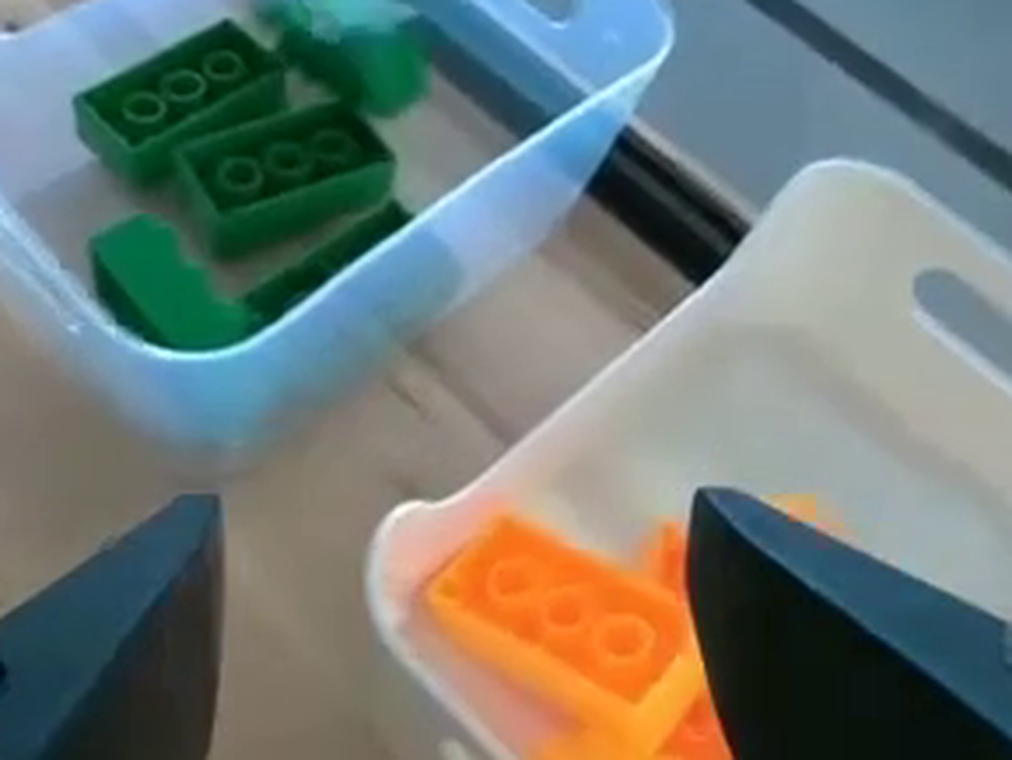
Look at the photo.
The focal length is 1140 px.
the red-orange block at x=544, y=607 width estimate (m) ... 0.036
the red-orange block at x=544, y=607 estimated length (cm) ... 6.4
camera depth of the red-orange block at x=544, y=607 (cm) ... 28.1
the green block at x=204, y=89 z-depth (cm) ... 37.2
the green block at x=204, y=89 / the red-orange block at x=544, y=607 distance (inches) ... 7.8
